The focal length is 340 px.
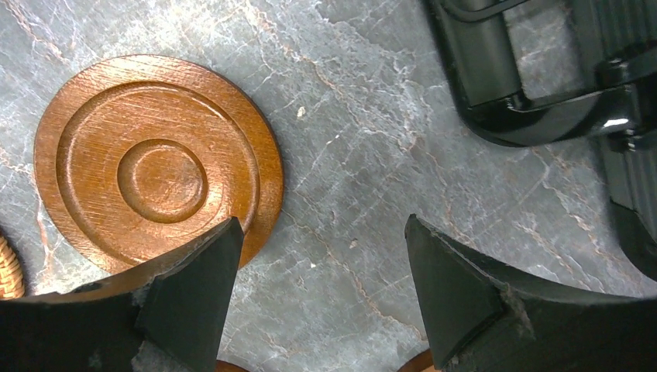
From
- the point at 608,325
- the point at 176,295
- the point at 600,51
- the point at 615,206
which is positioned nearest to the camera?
the point at 608,325

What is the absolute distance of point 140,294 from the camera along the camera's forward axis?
0.227 feet

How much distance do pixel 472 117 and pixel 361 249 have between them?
3.33 inches

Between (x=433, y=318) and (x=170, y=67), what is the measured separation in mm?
141

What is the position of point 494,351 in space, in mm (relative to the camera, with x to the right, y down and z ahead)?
(37, 36, 73)

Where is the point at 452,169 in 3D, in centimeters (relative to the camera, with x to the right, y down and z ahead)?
(6.3, -0.9, 16.8)

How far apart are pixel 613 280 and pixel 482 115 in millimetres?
140

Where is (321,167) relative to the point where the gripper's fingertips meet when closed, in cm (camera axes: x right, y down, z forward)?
(-0.1, -2.7, 1.5)

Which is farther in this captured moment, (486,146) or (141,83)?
(486,146)

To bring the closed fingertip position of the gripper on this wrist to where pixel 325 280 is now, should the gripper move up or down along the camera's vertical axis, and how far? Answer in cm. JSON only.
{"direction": "down", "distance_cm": 3.4}

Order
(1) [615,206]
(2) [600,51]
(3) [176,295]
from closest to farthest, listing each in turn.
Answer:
(3) [176,295] → (2) [600,51] → (1) [615,206]

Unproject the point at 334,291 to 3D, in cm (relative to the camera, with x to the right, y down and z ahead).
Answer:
(0.4, 5.8, 18.4)

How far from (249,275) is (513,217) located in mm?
144

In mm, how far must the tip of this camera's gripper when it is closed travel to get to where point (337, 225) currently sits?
25

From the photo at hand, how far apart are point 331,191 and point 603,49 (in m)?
0.128

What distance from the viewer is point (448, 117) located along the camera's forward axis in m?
0.161

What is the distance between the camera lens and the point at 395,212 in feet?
0.569

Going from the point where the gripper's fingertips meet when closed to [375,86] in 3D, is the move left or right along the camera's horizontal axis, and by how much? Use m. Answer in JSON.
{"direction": "right", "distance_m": 0.024}

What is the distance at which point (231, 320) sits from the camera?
186 millimetres

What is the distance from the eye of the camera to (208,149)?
0.151 metres

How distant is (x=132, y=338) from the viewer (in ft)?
0.215

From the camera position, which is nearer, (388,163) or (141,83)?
(141,83)

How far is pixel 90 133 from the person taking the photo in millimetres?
144

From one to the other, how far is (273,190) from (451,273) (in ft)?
0.286

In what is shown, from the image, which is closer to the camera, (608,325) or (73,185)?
(608,325)

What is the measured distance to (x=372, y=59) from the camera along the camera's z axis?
5.98 inches

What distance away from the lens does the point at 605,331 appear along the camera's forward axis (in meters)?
0.048
